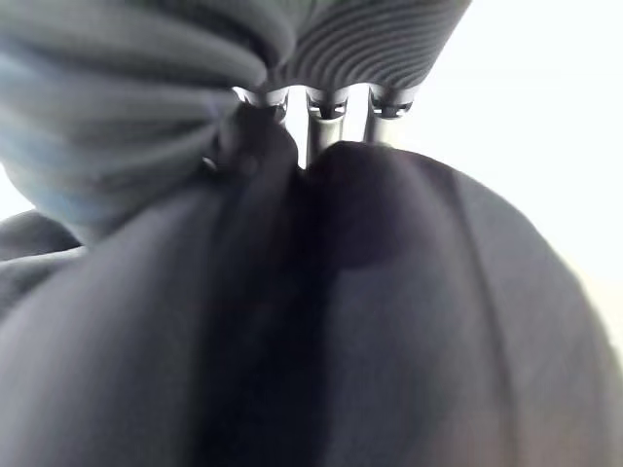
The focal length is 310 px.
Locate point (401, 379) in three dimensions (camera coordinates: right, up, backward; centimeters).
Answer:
(2.0, -2.6, -6.0)

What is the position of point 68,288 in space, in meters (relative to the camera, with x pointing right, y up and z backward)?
(-0.054, -0.010, -0.072)

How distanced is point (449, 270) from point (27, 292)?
134mm

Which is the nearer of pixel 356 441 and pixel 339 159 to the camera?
pixel 356 441

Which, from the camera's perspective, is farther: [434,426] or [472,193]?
[472,193]

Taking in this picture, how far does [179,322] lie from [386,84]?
0.078m

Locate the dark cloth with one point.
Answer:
(342, 310)

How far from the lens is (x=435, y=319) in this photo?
0.060 metres

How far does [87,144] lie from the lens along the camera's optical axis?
0.061m

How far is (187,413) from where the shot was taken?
0.065m

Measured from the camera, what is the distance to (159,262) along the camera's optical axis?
0.243 feet

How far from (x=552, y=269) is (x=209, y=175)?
78 millimetres

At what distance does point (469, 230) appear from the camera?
6.9 cm

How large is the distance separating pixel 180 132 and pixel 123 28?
0.059 ft

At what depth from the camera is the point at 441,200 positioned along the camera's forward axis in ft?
0.242

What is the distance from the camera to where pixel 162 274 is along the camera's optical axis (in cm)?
7.5

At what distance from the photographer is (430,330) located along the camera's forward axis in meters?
0.060
